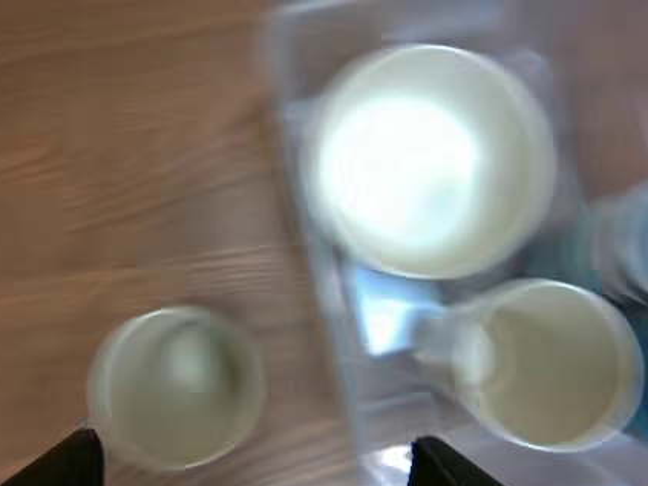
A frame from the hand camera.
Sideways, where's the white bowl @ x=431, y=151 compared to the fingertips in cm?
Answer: 14.3 centimetres right
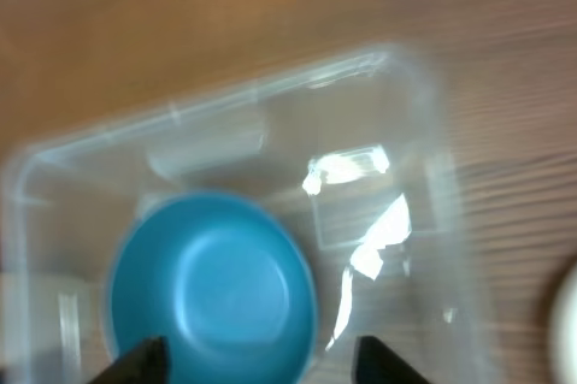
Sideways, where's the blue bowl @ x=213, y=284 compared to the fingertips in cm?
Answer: 3.6 centimetres left
